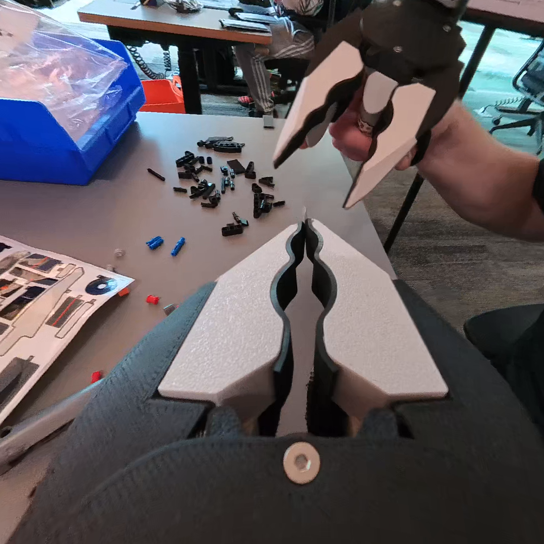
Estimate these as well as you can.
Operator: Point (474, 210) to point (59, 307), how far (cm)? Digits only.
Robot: 43.5
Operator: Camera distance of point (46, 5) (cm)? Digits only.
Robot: 228.6
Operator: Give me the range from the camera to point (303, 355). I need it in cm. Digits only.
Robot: 25.6
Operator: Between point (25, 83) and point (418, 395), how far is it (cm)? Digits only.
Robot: 49.6
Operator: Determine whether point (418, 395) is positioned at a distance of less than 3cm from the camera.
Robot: no
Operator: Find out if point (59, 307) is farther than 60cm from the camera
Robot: no
